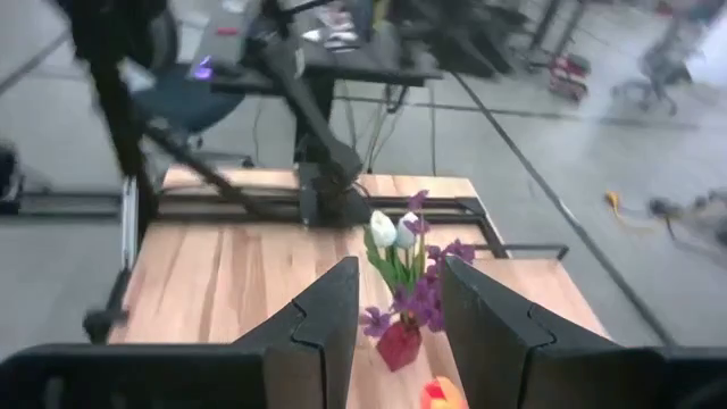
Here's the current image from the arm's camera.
### What distance along the pointing axis separates the jaws from the white tulip at (382, 225)? (in millimeters)
311

